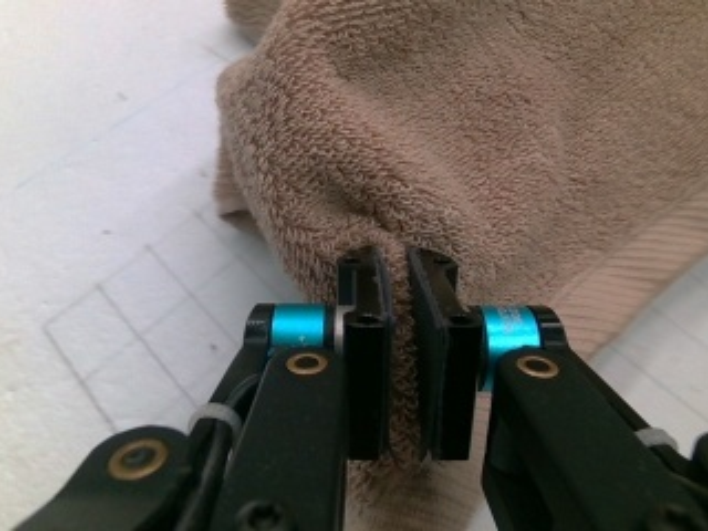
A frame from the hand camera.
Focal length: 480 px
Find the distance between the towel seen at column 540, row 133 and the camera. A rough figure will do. 14 cm
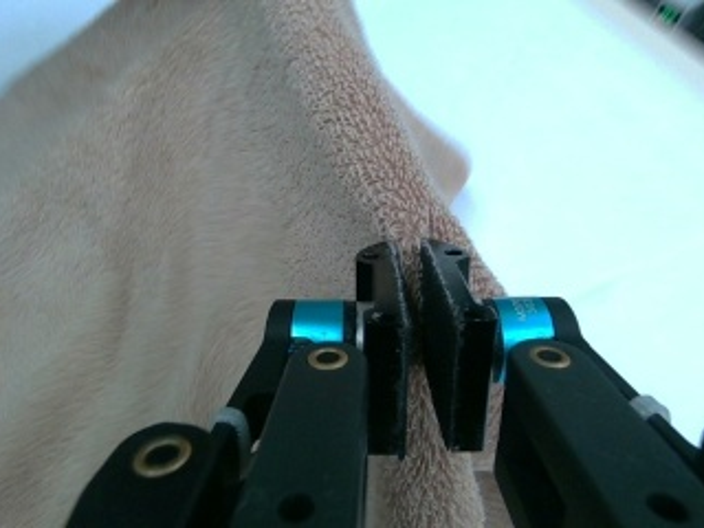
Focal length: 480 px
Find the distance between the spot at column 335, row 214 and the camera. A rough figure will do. 17 cm
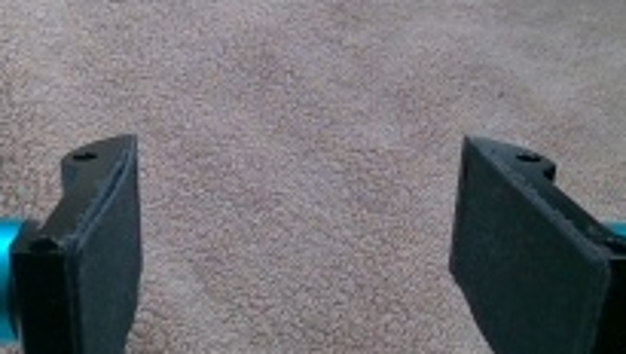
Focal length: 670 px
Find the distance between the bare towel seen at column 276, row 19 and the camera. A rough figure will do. 26 cm
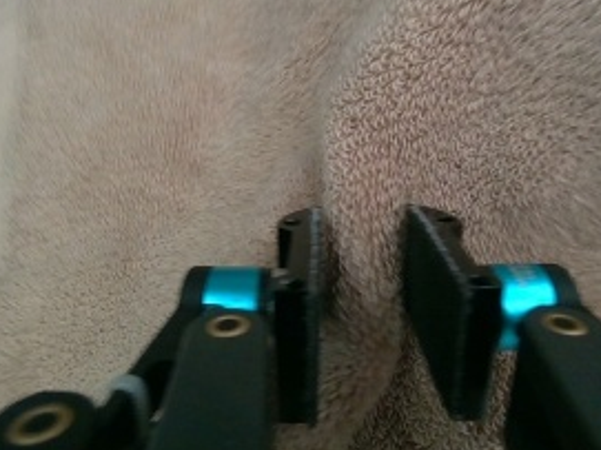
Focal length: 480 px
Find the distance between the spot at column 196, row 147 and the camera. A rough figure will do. 17 cm
